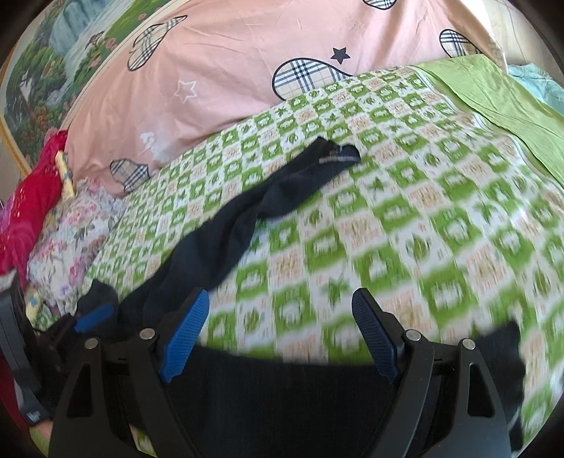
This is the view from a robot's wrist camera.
Seen from the camera, the spot at x=291, y=198 lies at a depth of 0.27 metres.
Looking at the spot at x=429, y=103 and the spot at x=231, y=376, what sits nearer the lens is the spot at x=231, y=376.
From the camera's viewpoint, the farther of the spot at x=247, y=82 and the spot at x=185, y=282 is the spot at x=247, y=82.
The direct distance between the spot at x=142, y=246 and the spot at x=291, y=198 works out to 0.33 metres.
